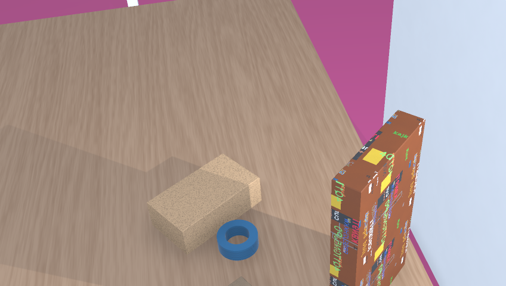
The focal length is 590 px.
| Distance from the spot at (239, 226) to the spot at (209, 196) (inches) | 2 |
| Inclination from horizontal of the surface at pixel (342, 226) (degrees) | 90 |
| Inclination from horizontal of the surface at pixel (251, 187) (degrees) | 89 |
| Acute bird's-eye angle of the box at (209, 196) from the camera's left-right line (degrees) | 44 |
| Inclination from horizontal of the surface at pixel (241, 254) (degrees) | 90 |
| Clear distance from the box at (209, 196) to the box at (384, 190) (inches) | 7 |
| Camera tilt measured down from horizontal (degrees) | 39 |
